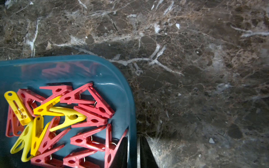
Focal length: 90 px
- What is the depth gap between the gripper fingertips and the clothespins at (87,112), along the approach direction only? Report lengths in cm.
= 4.3
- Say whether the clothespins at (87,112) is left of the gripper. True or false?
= True
